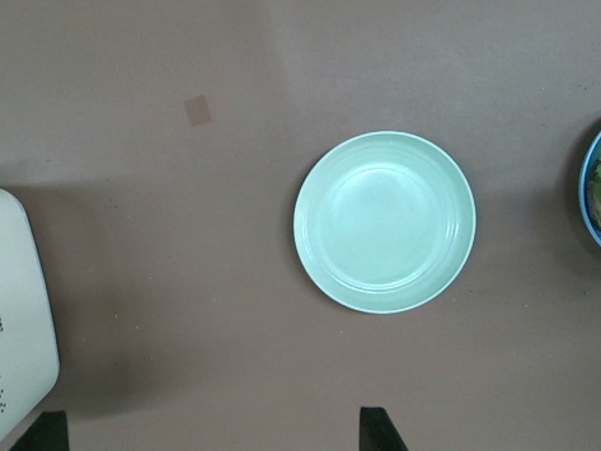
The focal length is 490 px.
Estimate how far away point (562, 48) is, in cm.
53.8
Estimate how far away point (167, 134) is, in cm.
54.7
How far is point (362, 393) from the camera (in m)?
0.575
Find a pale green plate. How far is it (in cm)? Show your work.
Location: (384, 210)
Opposite edges: (320, 286), (448, 158)
Span in pixels = sqrt((448 - 320)**2 + (286 - 158)**2) = 181 px
Actual span ~ 19.7 cm
Distance = focal length * actual span / span in pixels = 490 * 19.7 / 181 = 53.3 cm
